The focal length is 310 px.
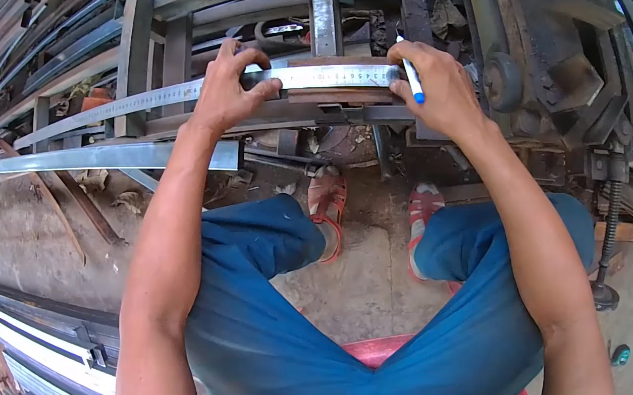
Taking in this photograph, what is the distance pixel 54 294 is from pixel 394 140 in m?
1.657

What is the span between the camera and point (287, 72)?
401 mm

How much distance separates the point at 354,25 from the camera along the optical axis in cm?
72.6

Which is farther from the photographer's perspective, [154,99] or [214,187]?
[214,187]

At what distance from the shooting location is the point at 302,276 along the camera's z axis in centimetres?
82.7

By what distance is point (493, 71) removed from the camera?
0.394m

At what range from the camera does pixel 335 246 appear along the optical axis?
73.7 centimetres

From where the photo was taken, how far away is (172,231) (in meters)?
0.304

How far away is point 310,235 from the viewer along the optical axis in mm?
644

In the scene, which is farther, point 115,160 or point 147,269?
point 115,160

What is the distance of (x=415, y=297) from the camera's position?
77.8cm

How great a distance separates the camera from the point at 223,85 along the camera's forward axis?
14.04 inches

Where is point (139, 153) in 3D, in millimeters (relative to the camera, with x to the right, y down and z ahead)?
(-402, -109, 623)

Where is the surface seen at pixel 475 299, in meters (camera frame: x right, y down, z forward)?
(0.201, 0.122, 0.335)

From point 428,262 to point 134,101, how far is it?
66.0 centimetres

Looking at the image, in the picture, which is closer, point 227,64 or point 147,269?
point 147,269

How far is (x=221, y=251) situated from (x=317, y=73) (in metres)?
0.274

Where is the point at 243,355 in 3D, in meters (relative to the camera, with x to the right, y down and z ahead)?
(-0.091, 0.199, 0.346)

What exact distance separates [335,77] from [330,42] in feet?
0.199

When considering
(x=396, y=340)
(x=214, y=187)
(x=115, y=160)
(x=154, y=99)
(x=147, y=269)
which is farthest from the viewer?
(x=214, y=187)

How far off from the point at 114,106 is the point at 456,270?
697 millimetres

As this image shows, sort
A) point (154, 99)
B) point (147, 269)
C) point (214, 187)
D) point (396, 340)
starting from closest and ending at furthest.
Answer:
point (147, 269)
point (154, 99)
point (396, 340)
point (214, 187)

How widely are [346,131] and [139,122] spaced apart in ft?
1.620
